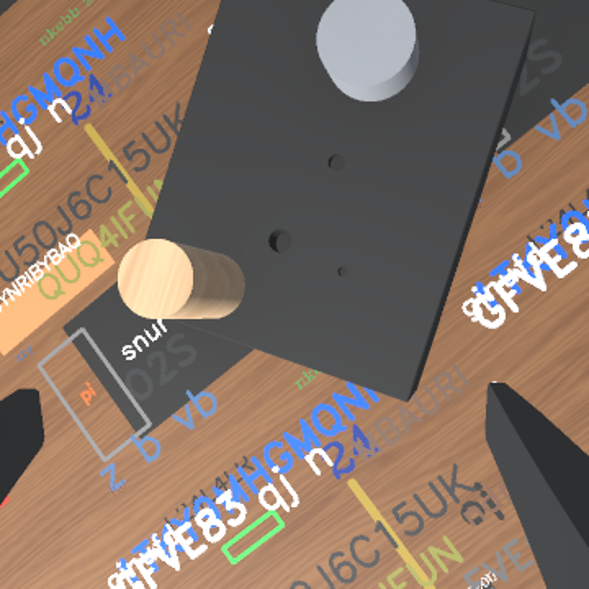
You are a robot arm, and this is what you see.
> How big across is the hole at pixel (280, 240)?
Around 10mm
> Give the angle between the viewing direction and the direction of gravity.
Around 13°
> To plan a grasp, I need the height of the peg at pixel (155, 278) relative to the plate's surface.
Around 59mm
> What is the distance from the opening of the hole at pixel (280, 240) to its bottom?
Around 12mm
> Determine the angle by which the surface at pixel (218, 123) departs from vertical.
Around 90°
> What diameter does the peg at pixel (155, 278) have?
Around 27mm
